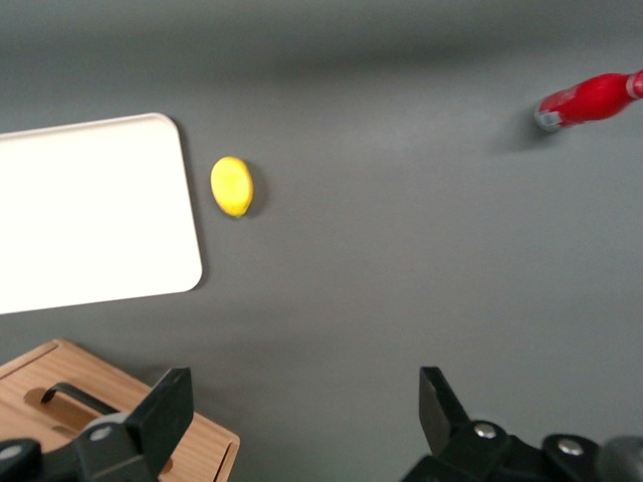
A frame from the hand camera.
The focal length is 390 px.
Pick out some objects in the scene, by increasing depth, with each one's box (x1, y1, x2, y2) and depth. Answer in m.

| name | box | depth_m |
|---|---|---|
| red bottle | [534, 70, 643, 132] | 0.436 |
| yellow lemon | [211, 157, 253, 217] | 0.544 |
| wooden box | [0, 339, 240, 482] | 0.570 |
| white tray | [0, 113, 202, 313] | 0.589 |

